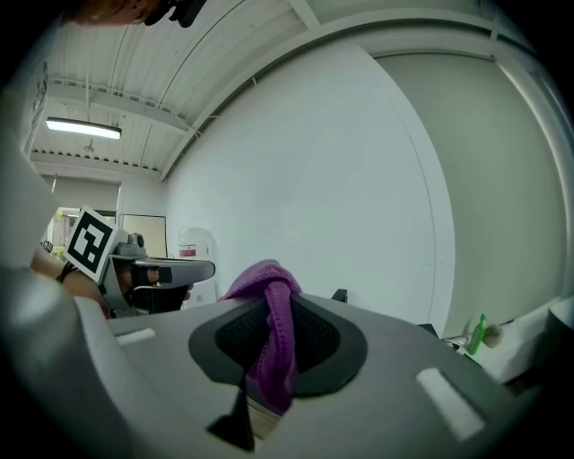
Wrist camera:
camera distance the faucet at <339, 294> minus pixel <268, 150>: -12.2in
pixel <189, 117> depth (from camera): 53.7in
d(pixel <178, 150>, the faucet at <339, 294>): 113.4in
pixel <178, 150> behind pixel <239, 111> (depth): 26.9in
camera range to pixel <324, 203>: 25.0in
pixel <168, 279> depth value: 5.1in
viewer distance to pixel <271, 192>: 31.8in
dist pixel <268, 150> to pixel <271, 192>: 12.1in
